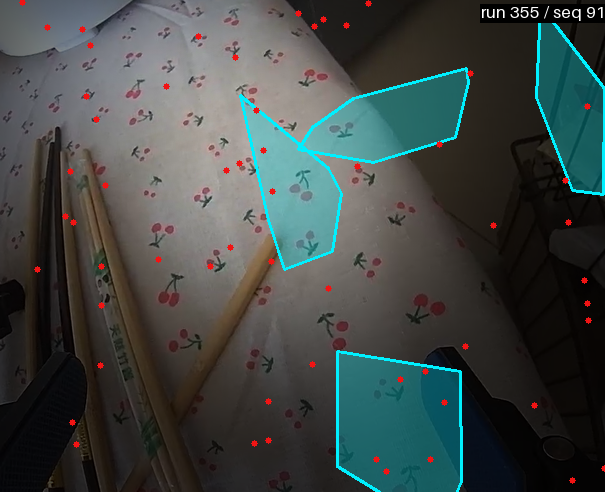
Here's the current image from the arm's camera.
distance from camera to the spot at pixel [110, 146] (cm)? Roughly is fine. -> 28cm
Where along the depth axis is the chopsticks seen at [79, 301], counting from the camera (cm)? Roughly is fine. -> 23cm
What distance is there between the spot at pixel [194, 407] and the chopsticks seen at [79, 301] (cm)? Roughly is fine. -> 9cm
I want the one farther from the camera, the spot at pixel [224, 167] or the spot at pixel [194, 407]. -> The spot at pixel [224, 167]
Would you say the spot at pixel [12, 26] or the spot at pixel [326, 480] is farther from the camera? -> The spot at pixel [12, 26]
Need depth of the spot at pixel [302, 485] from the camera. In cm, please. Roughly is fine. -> 18cm
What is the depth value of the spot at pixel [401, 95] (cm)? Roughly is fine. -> 63cm
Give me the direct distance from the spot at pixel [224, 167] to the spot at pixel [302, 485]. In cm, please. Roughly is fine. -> 17cm
